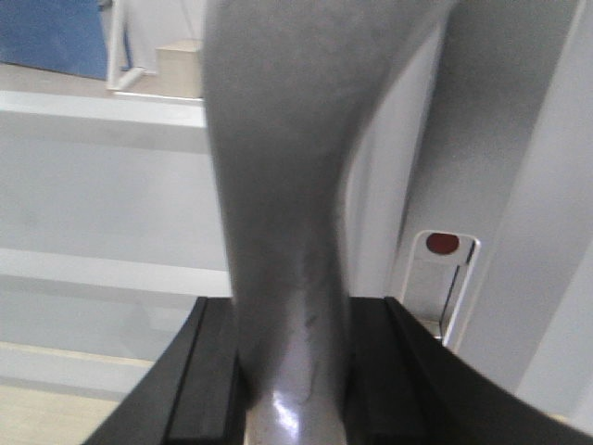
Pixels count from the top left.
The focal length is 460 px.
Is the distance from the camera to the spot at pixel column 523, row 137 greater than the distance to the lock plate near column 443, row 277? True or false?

False.

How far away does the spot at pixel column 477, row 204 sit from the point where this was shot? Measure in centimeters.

About 17.6 cm from the camera.

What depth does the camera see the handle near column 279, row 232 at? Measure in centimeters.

Looks like 6.7 cm.

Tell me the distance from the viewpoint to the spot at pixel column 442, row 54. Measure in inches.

Depth: 6.4 in.

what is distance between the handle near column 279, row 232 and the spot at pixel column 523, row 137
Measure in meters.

They're about 0.127 m apart.

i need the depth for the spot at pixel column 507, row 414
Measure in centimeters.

6.6 cm or so.

